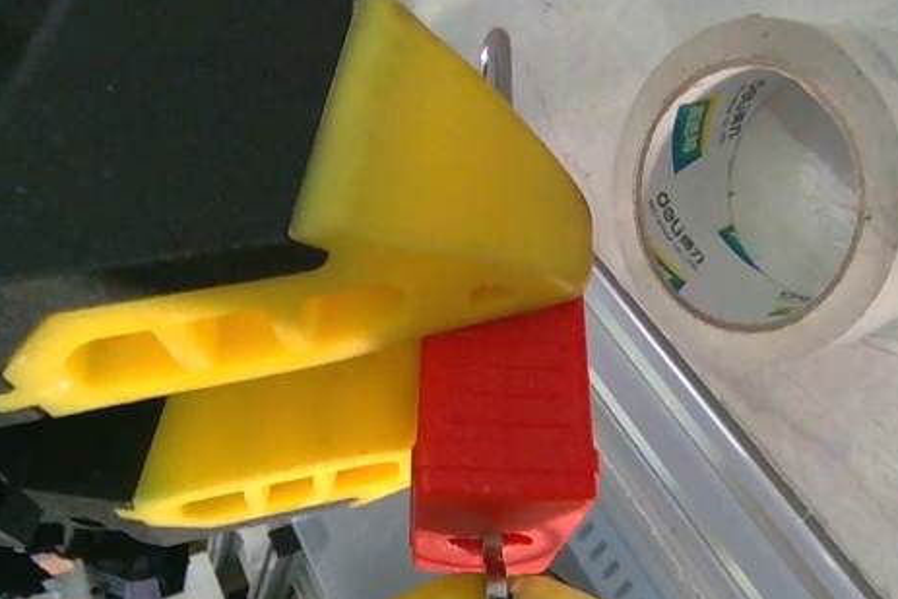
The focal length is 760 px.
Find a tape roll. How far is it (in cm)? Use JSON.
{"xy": [767, 107], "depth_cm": 26.1}
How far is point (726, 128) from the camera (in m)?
0.27
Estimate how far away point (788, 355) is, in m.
0.22
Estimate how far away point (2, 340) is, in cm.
6.9
